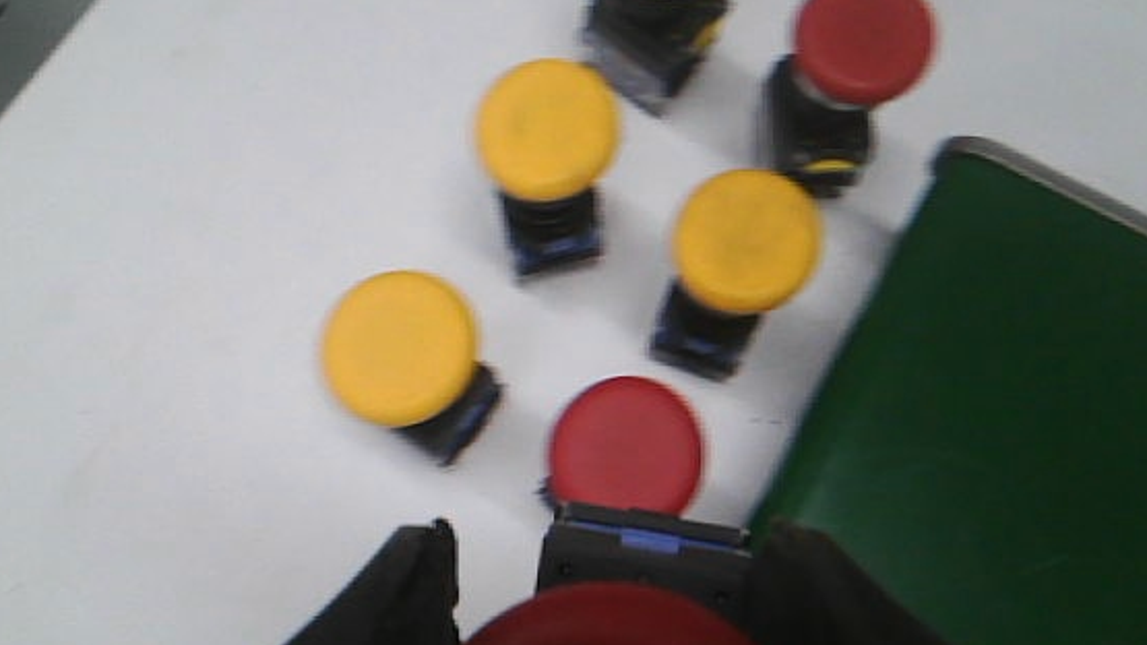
width across the yellow button at pixel column 548, row 118 = 3.6 centimeters
the red round-capped button at pixel column 864, row 36 ↔ the yellow button at pixel column 548, row 118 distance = 8.5 centimeters
distance from camera to the yellow button at pixel column 548, row 118 = 25.7 centimeters
